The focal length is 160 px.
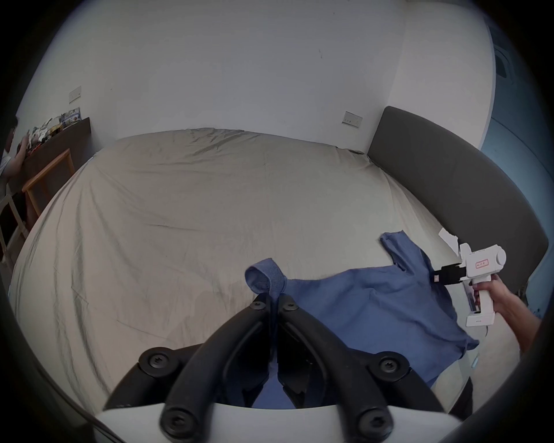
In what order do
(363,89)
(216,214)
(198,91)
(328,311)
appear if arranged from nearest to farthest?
(328,311) < (216,214) < (198,91) < (363,89)

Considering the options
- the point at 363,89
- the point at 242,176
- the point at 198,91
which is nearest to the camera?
the point at 242,176

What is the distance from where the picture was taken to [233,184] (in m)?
0.467

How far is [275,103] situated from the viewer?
34.01 inches

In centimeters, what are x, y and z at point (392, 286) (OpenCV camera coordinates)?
(25.0, 13.9, 28.2)

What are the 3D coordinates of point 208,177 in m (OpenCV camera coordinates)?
(-0.216, -0.141, 0.473)

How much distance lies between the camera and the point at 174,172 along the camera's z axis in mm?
464

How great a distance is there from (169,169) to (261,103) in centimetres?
72.9

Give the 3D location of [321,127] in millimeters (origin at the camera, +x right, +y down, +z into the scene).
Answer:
(315, -684, 1034)

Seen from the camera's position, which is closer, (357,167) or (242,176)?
(242,176)

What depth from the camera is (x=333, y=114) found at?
3.177 ft

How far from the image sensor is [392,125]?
0.891 m

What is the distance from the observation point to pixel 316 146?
3.319 feet

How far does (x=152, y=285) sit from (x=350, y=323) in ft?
1.100

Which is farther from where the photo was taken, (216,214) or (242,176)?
(242,176)

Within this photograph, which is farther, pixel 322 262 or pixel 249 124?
pixel 249 124

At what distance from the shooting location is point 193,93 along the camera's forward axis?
2.287 feet

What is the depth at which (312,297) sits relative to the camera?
24.8 cm

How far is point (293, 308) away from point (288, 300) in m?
0.012

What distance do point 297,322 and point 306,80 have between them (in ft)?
3.931

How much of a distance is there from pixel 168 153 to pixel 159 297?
2.041 feet

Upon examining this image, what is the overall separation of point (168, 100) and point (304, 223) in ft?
3.553

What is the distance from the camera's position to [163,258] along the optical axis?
0.822ft
